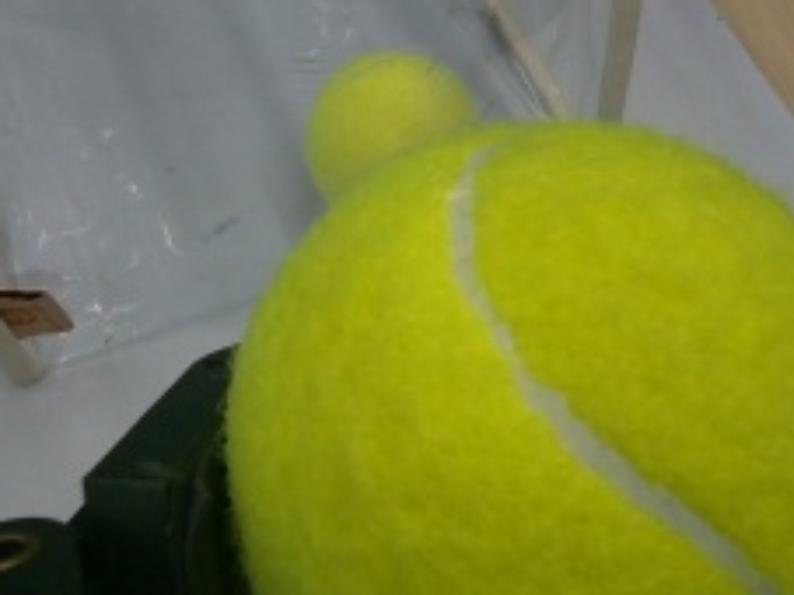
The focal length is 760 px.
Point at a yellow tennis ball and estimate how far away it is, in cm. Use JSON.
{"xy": [393, 103], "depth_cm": 26.2}
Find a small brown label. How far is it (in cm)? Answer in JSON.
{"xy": [29, 309], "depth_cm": 23.9}
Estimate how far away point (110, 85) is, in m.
0.33
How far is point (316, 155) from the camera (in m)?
0.28
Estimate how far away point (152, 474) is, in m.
0.07
